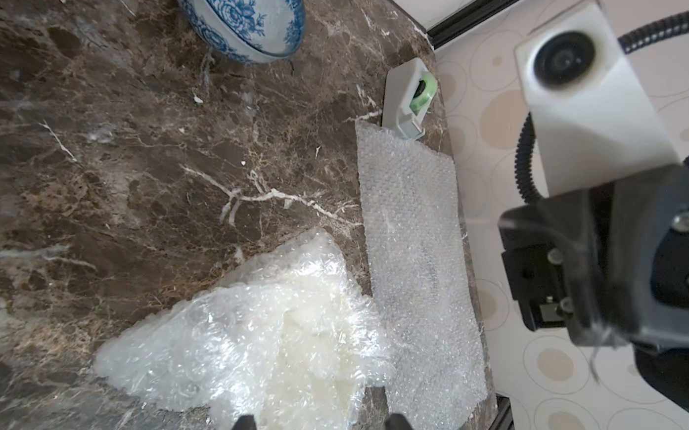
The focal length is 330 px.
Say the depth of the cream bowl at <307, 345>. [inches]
8.7 inches
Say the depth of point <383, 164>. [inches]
17.7 inches
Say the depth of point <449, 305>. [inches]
21.3 inches
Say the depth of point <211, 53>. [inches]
11.2 inches
